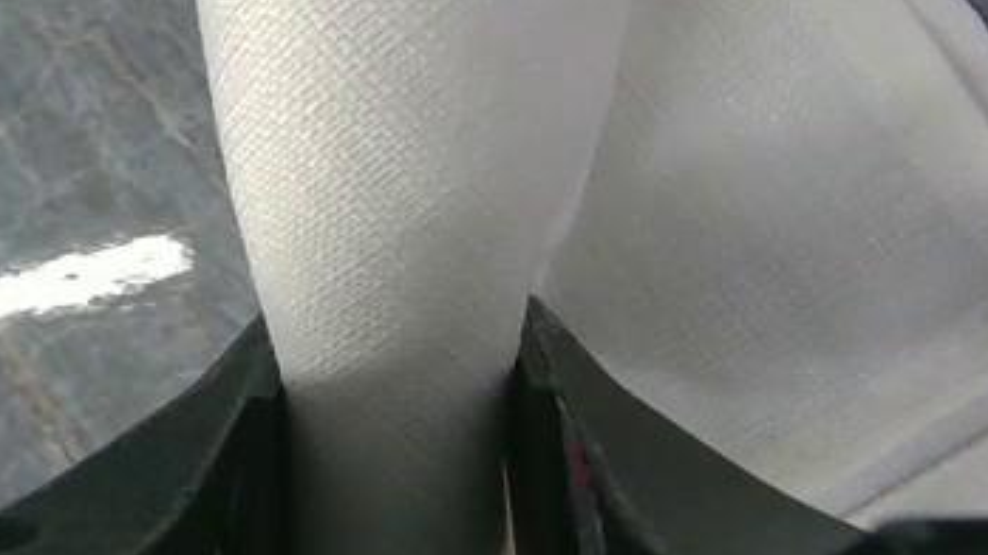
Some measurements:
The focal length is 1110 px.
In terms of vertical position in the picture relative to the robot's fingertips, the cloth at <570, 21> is further up.
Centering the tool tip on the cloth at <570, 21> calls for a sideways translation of 0.7 inches right.
